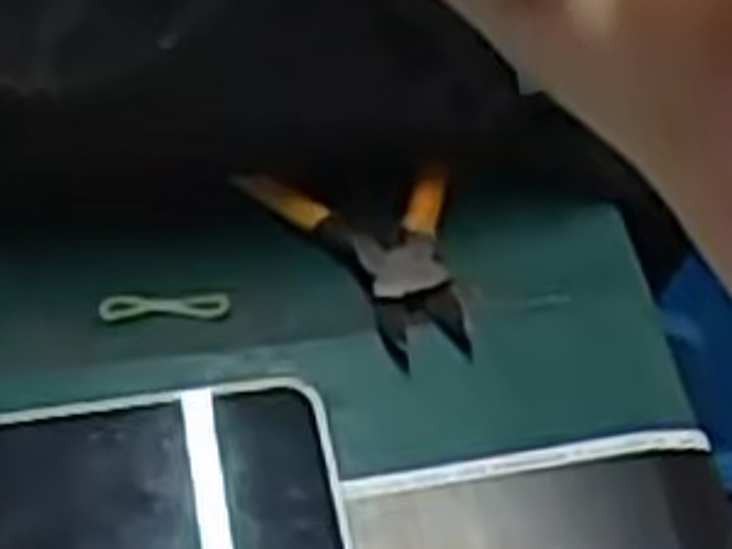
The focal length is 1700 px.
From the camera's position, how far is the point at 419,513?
0.49m

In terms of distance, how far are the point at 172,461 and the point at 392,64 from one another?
13.5 centimetres

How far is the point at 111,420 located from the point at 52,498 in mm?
31

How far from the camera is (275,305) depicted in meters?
0.53

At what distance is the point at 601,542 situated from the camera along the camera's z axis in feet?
1.57

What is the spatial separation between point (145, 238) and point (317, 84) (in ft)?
0.24

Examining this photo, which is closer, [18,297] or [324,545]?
[324,545]

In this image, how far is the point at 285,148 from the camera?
525mm

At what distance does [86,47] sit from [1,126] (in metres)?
0.04

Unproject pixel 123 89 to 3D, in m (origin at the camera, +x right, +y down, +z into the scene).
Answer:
(-0.071, -0.055, 0.497)

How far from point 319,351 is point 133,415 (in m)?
0.06

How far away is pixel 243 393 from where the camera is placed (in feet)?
1.64

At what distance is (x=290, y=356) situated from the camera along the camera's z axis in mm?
515

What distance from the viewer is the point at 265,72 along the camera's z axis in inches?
19.86

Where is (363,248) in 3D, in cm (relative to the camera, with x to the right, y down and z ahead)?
(-0.1, -0.8, 53.2)

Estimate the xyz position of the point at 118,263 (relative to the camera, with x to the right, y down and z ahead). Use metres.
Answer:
(-0.077, -0.003, 0.529)

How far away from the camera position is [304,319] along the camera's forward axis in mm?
524

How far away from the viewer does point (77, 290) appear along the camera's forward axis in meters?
0.53

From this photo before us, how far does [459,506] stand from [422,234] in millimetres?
90
